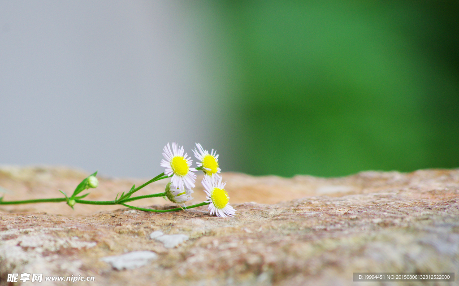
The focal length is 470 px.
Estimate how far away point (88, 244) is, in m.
0.132
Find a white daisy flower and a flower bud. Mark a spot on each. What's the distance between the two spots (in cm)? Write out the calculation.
White daisy flower: pixel (178, 166), depth ≈ 15.5 cm
Flower bud: pixel (178, 194), depth ≈ 15.6 cm
Gap across the image ≈ 0.9 cm
Depth gap = 15.6 − 15.5 = 0.1 cm
Straight-line distance = √(gap across the image² + depth gap²) = √(0.9² + 0.1²) = 0.9 cm
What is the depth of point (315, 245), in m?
0.116
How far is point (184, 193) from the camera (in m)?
0.158
